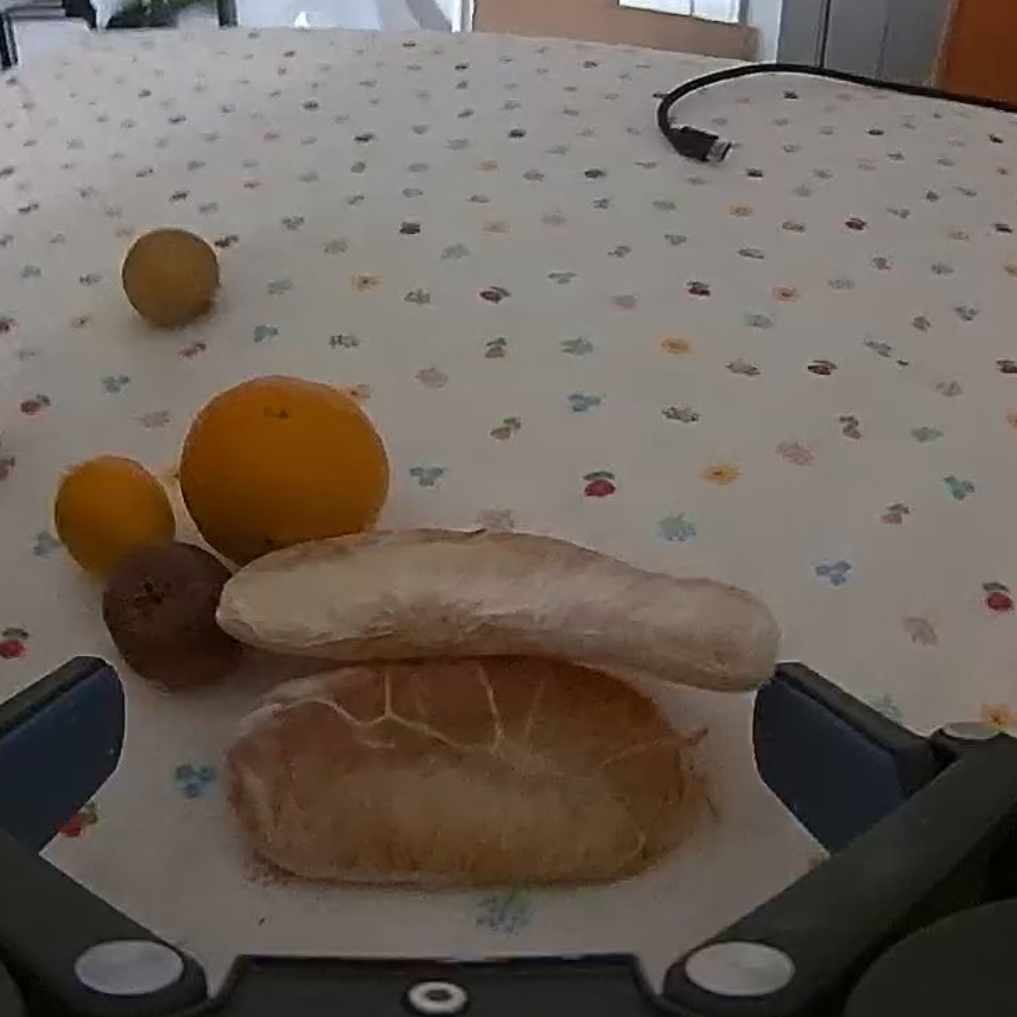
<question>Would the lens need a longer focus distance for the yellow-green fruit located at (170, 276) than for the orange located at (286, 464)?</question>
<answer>yes</answer>
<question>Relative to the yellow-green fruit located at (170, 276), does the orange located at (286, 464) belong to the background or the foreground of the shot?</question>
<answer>the foreground</answer>
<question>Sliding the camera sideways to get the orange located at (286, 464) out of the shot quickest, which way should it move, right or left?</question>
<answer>right</answer>
